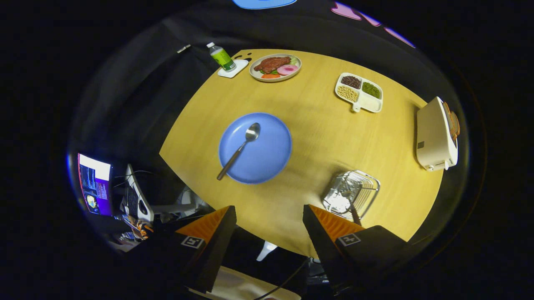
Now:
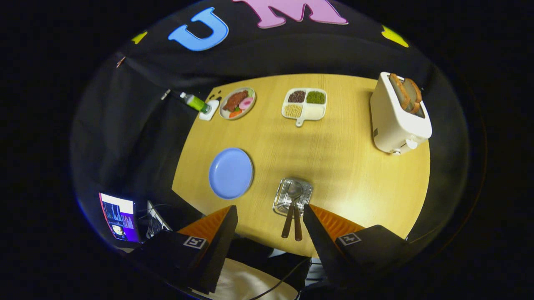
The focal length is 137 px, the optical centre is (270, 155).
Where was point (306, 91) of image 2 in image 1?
[362, 80]
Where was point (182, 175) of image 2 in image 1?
[176, 137]
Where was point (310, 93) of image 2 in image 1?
[365, 84]
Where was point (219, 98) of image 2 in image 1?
[249, 59]
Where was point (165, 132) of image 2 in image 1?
[169, 87]
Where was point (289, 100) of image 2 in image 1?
[343, 82]
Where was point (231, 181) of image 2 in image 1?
[251, 158]
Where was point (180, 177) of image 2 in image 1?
[173, 139]
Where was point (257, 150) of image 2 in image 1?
[297, 124]
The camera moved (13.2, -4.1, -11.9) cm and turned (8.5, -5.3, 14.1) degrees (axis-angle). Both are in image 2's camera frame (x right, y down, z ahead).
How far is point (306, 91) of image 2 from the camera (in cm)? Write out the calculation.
In image 1: (362, 80)
Lens distortion: too large to triangulate
Estimated depth ≈ 45.5 cm
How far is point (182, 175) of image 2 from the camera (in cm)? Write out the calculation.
In image 1: (176, 137)
Lens distortion: too large to triangulate
Estimated depth ≈ 64.1 cm
